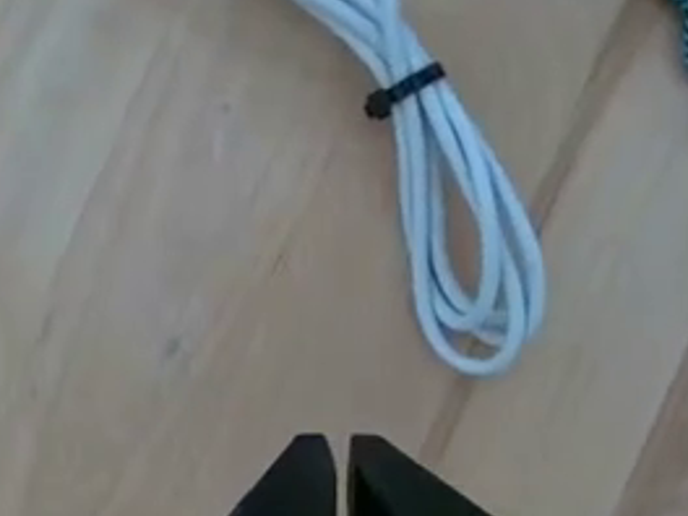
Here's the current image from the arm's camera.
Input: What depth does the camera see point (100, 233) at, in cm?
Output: 18.9 cm
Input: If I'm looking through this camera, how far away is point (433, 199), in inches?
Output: 7.5 in
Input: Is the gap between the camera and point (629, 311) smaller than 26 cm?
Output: Yes
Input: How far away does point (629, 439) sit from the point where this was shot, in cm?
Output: 20.2 cm
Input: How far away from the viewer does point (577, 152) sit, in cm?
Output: 20.4 cm
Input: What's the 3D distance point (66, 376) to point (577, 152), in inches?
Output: 5.1 in
